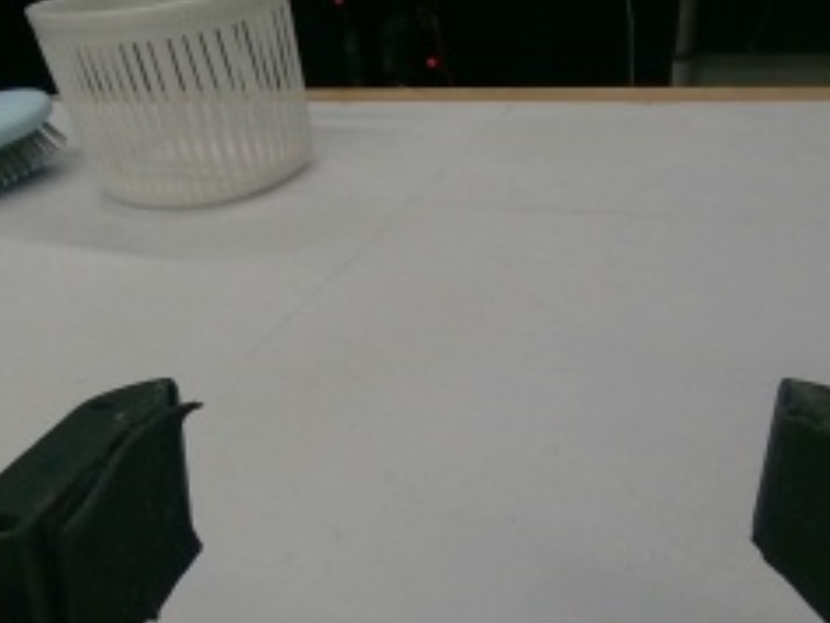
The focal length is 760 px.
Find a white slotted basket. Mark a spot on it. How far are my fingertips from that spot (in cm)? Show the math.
Where the fingertips would meet: pixel (471, 446), depth: about 11.2 cm
White slotted basket: pixel (173, 57), depth: about 33.5 cm
Ahead = object depth - fingertip depth = 33.5 - 11.2 = 22.3 cm
Right of the fingertips: about -11.4 cm
Down from the fingertips: about -15.9 cm
Distance = sqrt(ahead^2 + right^2 + down^2) = sqrt(22.3^2 + (-11.4)^2 + (-15.9)^2) = 29.7 cm
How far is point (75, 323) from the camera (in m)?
0.302
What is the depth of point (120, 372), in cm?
26.7
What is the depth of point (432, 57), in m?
1.934
